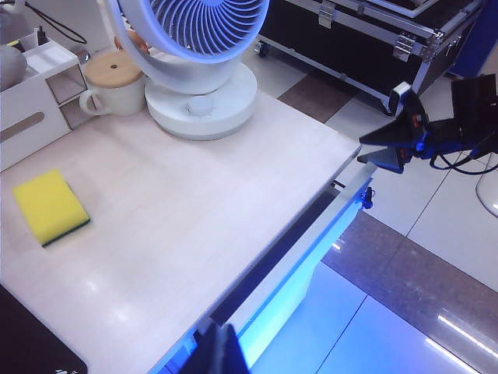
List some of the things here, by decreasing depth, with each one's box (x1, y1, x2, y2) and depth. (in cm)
- black flight case: [256, 0, 484, 110]; 164.9 cm
- white mug: [79, 75, 146, 116]; 62.8 cm
- white fan: [106, 0, 269, 139]; 61.4 cm
- white desk organizer: [0, 34, 89, 171]; 56.7 cm
- gray round object: [0, 45, 27, 91]; 49.9 cm
- yellow sponge: [12, 169, 89, 246]; 49.7 cm

